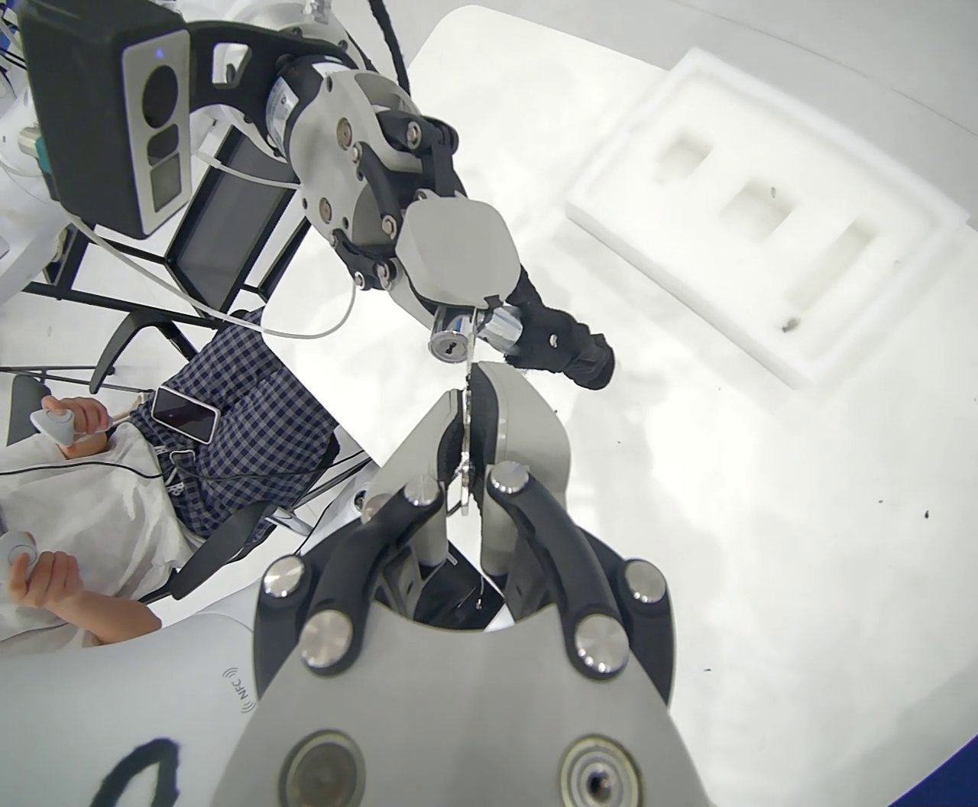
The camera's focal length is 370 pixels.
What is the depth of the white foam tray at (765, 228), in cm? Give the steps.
Real span ≈ 21.4 cm
Edge pixels: (689, 306), (830, 120)
Span in the image = sqrt((830 - 689)^2 + (306 - 120)^2) = 233 px
Depth = focal length * real span / span in the image = 370 * 21.4 / 233 = 34.0 cm
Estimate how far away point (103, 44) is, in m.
0.08
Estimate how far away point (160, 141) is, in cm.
11.1
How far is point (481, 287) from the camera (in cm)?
14.8
